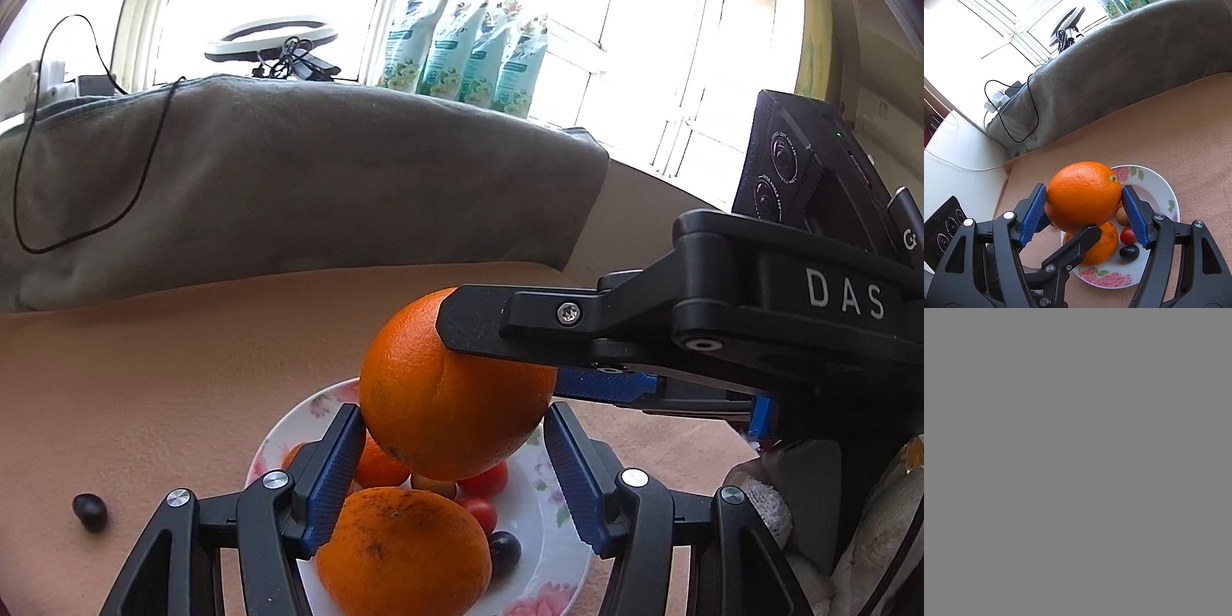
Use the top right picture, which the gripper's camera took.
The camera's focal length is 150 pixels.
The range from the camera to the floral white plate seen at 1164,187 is 15.2 cm.
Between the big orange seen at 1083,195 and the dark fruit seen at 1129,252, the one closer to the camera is the big orange.
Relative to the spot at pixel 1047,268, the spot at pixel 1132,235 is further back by 7.2 cm.
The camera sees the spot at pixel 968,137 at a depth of 47.5 cm.
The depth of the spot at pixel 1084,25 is 68.3 cm.
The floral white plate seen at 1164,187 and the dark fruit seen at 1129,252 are 9.1 cm apart.
